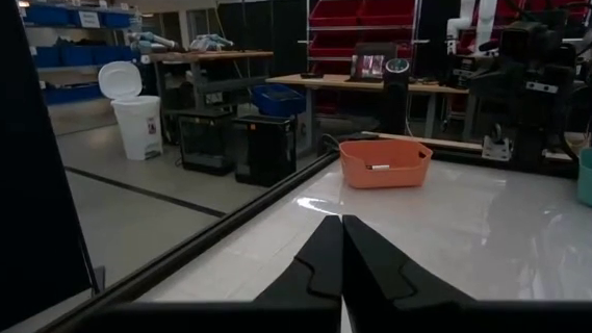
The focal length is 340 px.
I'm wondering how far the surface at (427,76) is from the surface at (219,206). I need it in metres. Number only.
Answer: 2.29
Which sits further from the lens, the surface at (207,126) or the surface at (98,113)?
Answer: surface at (98,113)
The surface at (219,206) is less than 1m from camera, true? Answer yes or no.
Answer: No
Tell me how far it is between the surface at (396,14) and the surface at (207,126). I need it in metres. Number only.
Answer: 2.31
